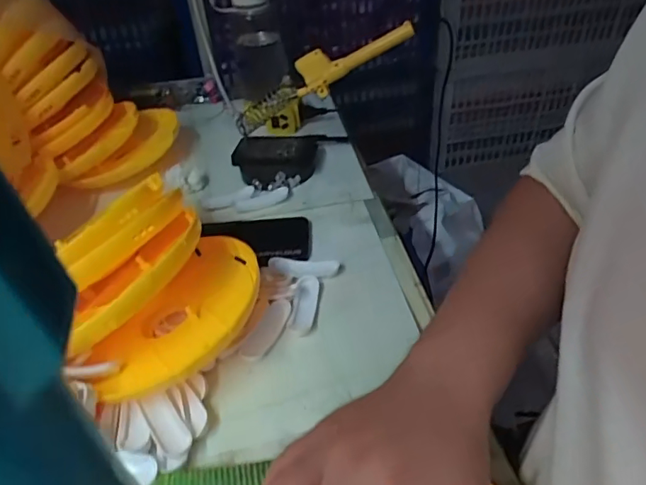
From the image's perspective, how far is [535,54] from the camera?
5.340 feet

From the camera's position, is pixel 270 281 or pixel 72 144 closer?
pixel 270 281

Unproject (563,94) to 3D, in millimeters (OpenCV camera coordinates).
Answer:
(819, -503, 1733)

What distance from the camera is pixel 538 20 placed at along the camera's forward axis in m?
1.549

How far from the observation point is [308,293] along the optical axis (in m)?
0.489

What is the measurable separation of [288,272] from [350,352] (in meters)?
0.112

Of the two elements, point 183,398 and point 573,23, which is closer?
point 183,398

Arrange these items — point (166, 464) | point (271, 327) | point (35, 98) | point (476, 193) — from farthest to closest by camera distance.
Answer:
point (476, 193), point (35, 98), point (271, 327), point (166, 464)

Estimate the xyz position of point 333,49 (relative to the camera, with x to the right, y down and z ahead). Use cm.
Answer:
(3.1, -54.7, 144.7)

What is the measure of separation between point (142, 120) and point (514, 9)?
1229 millimetres

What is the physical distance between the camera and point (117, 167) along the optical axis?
65.8 cm

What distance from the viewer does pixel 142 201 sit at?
0.450 metres

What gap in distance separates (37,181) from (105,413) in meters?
0.370

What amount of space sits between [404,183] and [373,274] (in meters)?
0.576

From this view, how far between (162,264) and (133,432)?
0.127m

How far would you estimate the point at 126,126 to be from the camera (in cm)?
67.1

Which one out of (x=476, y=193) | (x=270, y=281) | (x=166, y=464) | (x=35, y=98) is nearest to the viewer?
(x=166, y=464)

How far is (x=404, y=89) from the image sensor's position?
5.303ft

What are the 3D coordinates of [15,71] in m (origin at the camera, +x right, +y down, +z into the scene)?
(-0.363, -0.201, 0.602)

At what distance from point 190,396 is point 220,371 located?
0.033m

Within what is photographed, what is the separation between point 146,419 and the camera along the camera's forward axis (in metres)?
0.385

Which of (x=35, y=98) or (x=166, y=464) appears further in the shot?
(x=35, y=98)

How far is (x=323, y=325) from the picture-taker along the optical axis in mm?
463
